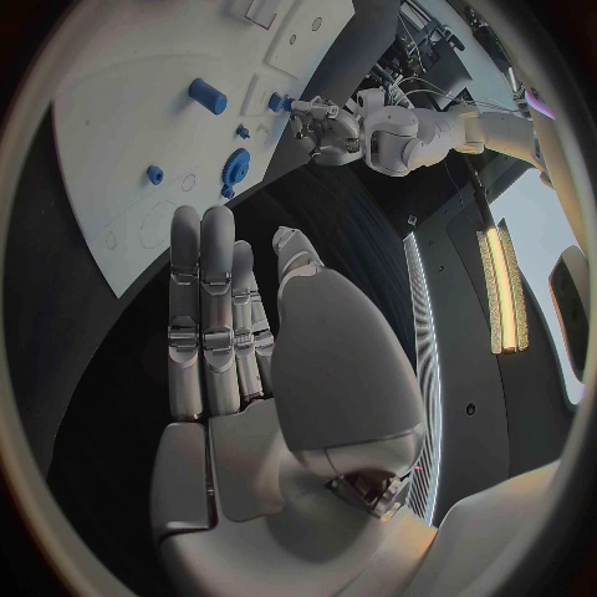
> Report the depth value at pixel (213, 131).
6.3 in.
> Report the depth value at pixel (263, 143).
11.5 in.
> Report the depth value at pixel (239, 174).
10.4 in.
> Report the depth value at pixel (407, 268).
103.1 in.
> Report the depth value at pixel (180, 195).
7.5 in.
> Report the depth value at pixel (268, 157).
14.2 in.
